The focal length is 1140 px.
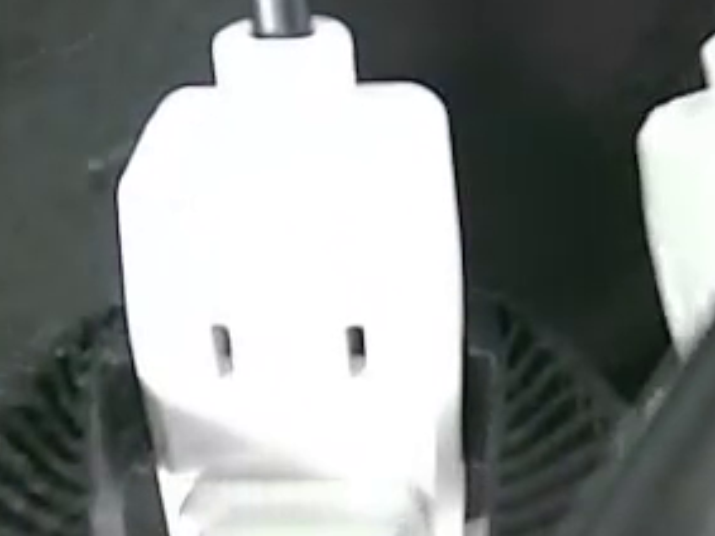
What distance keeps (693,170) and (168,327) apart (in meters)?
0.052

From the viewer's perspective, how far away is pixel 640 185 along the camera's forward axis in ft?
0.448

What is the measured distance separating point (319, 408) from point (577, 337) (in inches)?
2.15

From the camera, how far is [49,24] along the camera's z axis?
12.7 cm

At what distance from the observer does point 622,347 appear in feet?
0.478

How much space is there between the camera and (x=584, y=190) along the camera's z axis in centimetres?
13.7

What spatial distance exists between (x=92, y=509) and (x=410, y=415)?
0.028 m

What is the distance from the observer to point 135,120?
133mm

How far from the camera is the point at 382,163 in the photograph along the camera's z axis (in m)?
0.091

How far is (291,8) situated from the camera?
9.2 cm

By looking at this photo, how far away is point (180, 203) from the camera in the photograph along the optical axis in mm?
92

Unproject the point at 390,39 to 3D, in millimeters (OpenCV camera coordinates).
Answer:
(4, -26, 129)

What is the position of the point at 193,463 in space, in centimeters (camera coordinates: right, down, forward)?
(-1.5, 1.7, 10.4)

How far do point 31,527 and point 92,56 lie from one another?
56 mm

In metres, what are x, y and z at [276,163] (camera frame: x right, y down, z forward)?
(-0.006, -0.008, 0.091)

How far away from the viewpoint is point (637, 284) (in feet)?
0.466
